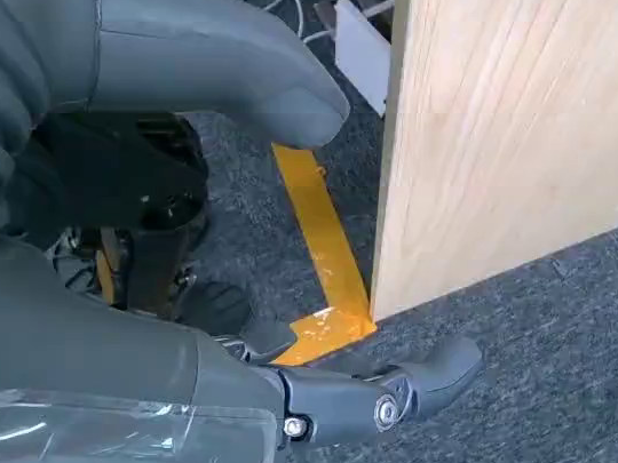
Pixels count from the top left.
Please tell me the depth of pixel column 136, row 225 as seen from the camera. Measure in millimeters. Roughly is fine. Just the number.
390
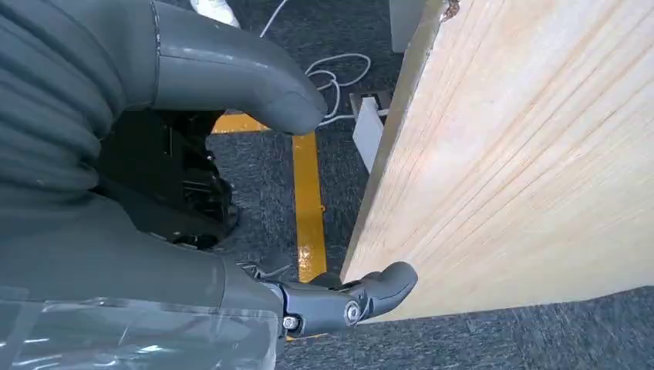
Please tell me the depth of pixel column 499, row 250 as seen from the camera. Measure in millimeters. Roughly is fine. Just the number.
297
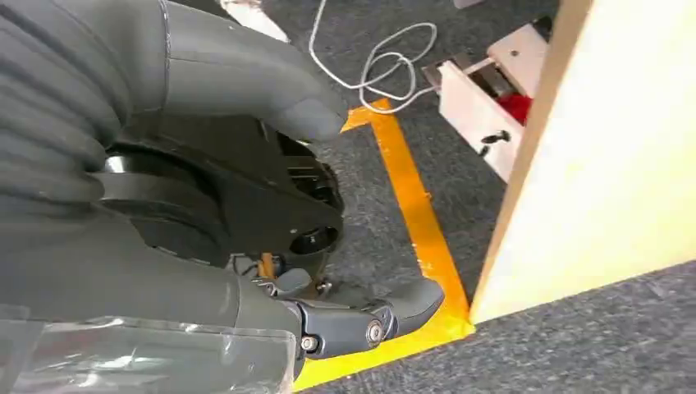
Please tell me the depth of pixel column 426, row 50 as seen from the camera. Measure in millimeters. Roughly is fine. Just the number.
961
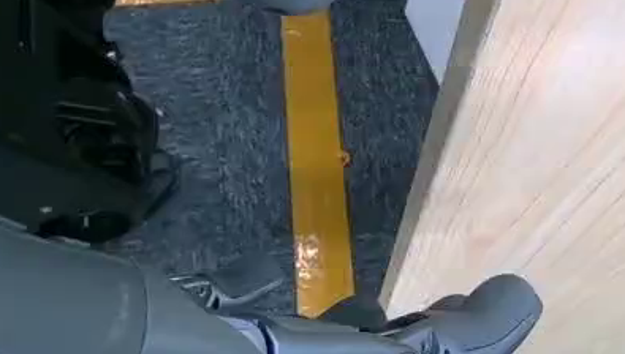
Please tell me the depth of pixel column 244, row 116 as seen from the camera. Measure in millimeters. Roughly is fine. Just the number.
825
